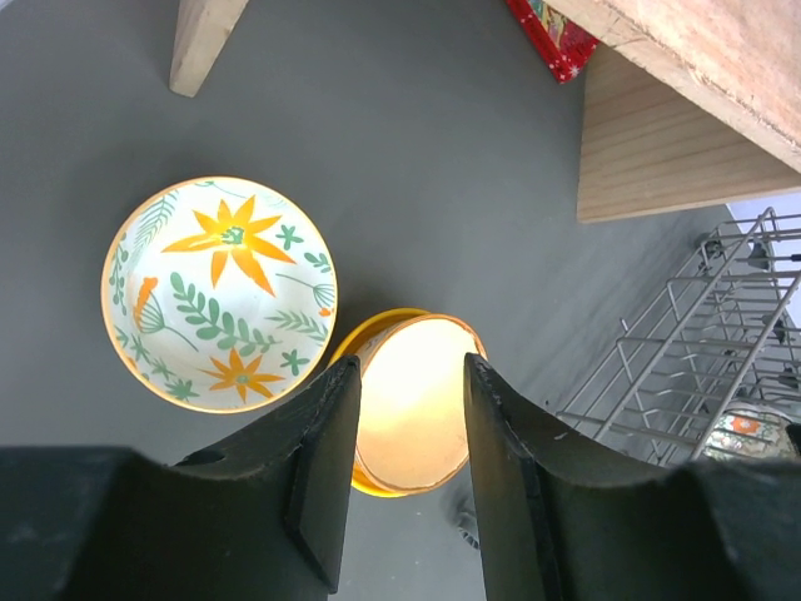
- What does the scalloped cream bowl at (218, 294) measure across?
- About 118 millimeters
